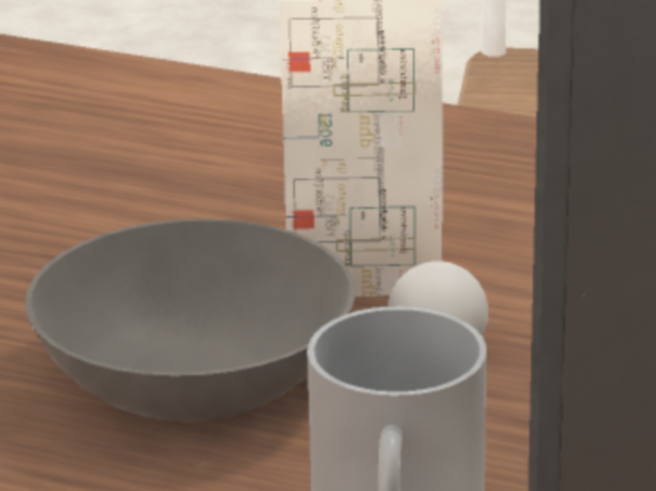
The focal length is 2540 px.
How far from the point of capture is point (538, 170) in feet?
2.863

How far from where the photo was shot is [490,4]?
2.898 meters

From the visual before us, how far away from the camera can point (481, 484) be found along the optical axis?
1.239 m

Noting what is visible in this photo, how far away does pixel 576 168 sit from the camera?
2.857 ft

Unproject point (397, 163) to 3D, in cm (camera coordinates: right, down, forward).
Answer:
(4.0, -4.7, 146.0)

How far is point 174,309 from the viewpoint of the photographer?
57.49 inches

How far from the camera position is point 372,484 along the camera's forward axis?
3.958 feet

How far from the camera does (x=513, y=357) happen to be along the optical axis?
56.45 inches

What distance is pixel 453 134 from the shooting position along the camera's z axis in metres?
1.700

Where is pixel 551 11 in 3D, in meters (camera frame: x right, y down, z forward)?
(0.074, -0.078, 0.841)

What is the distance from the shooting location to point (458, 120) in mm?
1720
